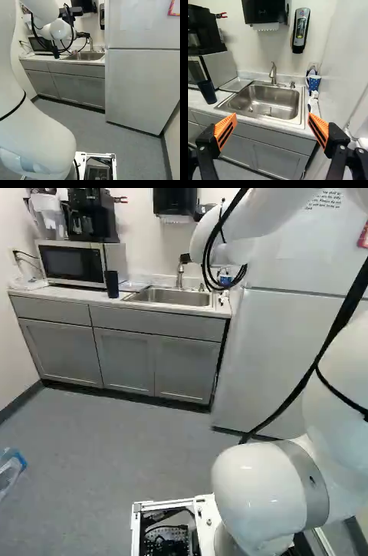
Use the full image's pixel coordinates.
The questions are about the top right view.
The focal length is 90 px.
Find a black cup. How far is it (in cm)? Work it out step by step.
Pixel: (207, 92)
Endpoints: (203, 81), (214, 103)
Size in pixels = √((214 − 203)² + (103 − 81)²) = 25 px
Real size ≈ 17.2 cm
Distance from the camera = focal length × real size / size in pixels = 90 × 17.2 / 25 = 61.9 cm
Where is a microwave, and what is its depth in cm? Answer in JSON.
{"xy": [195, 69], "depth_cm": 69.2}
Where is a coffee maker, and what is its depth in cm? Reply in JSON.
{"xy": [200, 30], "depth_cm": 67.4}
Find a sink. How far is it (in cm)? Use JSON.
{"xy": [268, 101], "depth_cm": 95.5}
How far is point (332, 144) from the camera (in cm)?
11.0
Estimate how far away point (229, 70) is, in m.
0.95
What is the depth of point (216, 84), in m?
0.81
